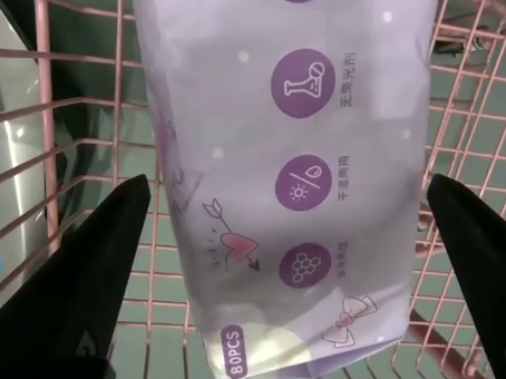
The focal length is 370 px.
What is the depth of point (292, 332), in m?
0.142
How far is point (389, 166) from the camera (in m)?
0.123
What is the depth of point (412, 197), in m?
0.130
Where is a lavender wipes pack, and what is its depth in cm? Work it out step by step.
Position in the image: (292, 256)
Edge pixels: (167, 194), (419, 194)
Span in the image = 419 − 167 = 252 px
Actual span ≈ 8.8 cm
Distance from the camera = focal length × actual span ÷ span in the image = 370 × 8.8 ÷ 252 = 12.9 cm
